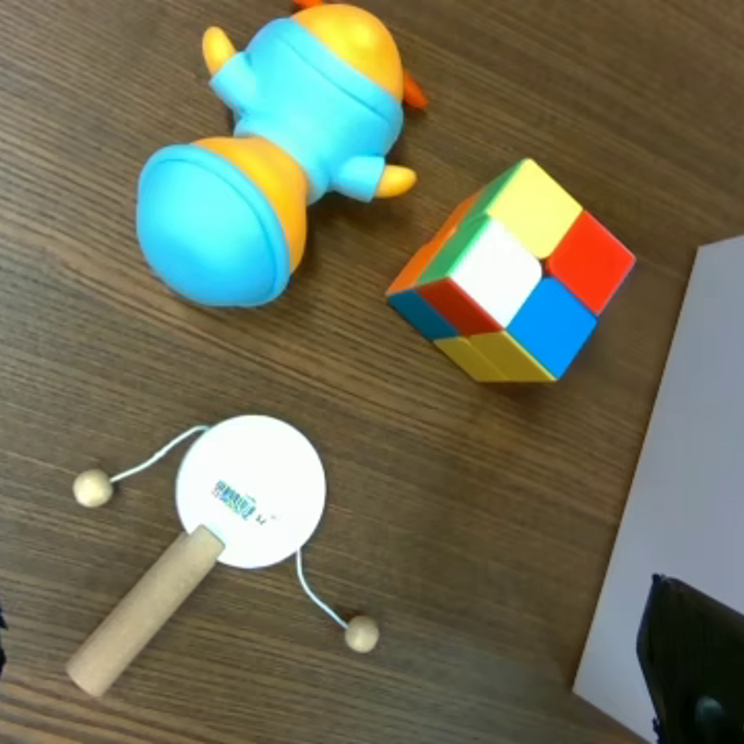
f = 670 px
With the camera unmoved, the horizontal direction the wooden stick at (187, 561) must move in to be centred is right.
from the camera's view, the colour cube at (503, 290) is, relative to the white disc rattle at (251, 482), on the right.
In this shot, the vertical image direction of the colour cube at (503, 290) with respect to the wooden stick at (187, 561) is up.
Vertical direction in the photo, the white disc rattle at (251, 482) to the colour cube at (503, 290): up.
